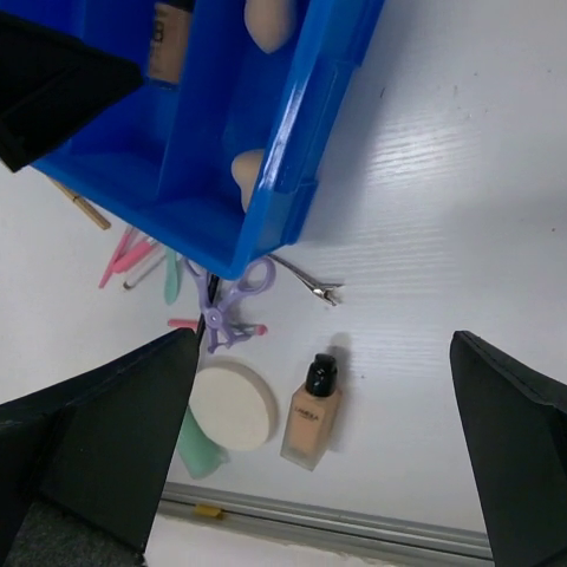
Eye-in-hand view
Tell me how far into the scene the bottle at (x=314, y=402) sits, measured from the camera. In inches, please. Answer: around 14.1 inches
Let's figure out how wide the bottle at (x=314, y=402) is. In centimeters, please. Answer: around 3.7 centimeters
